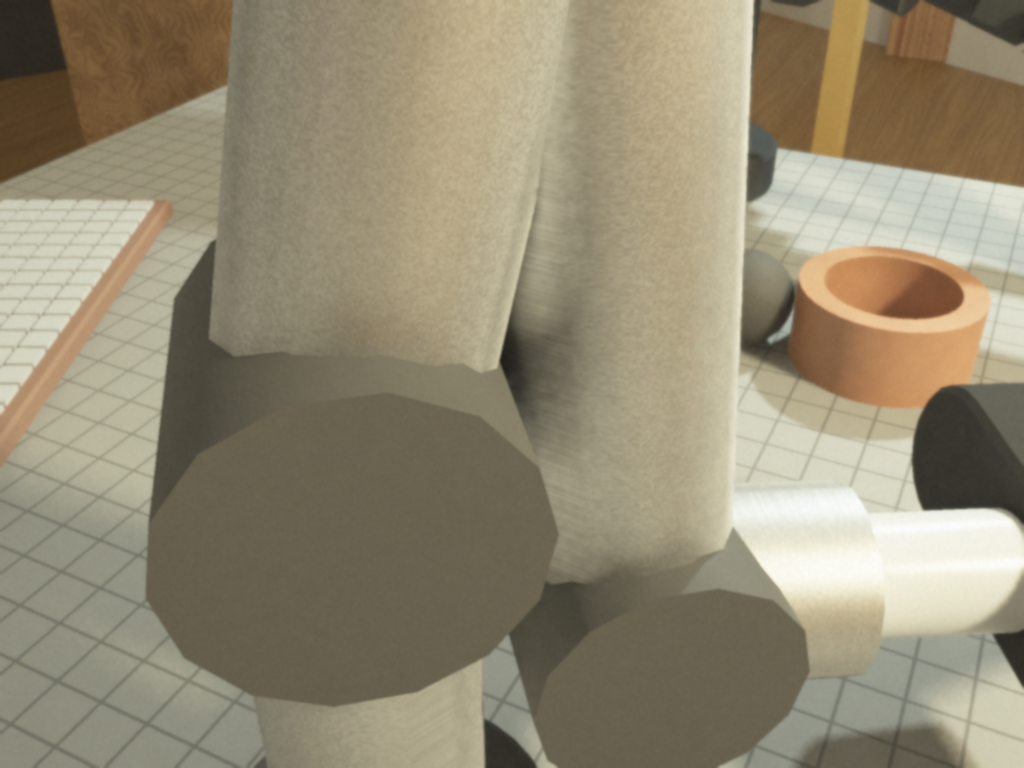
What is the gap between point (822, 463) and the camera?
538 mm

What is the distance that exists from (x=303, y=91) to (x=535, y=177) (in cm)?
4.9

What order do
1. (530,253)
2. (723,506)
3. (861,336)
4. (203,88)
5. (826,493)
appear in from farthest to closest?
(203,88) → (861,336) → (826,493) → (723,506) → (530,253)

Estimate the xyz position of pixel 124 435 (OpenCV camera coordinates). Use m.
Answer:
(-0.206, 0.027, 0.562)

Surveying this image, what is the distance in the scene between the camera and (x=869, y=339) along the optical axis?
562 millimetres

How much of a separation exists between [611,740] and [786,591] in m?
0.067

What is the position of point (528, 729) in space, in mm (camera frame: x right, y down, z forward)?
(6, 131, 402)

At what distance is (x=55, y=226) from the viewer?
74.5 cm

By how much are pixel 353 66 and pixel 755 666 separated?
0.205m

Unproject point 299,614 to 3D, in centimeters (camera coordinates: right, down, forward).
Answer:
(-4.3, 4.7, 21.4)

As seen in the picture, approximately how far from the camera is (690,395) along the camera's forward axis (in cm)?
24.7

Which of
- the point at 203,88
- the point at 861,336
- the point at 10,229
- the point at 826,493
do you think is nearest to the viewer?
the point at 826,493

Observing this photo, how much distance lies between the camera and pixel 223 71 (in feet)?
5.635

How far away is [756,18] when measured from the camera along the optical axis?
0.766m

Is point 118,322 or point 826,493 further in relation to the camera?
point 118,322

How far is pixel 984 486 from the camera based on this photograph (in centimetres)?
36.3

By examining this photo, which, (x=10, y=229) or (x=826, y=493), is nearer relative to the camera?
(x=826, y=493)

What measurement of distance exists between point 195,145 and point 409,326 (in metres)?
0.789

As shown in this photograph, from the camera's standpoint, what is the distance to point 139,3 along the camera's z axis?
5.664 feet

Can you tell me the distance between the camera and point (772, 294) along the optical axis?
60.0cm

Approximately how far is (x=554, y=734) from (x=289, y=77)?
0.197 meters
